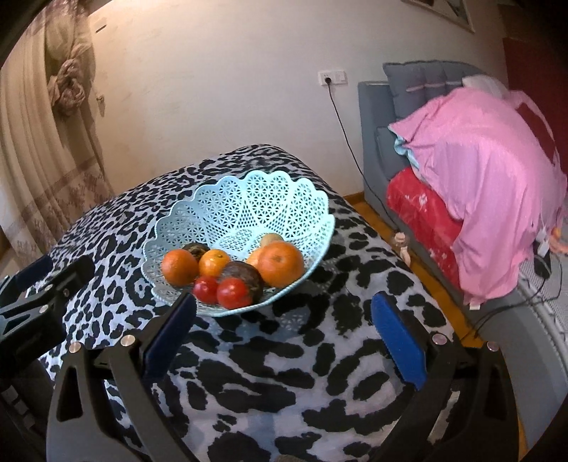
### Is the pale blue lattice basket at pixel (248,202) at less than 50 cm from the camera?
Yes.

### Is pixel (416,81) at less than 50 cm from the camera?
No.

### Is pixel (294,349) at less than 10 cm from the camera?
No.

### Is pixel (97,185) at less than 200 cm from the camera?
Yes.

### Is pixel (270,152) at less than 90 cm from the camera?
Yes.

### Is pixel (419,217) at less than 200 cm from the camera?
Yes.

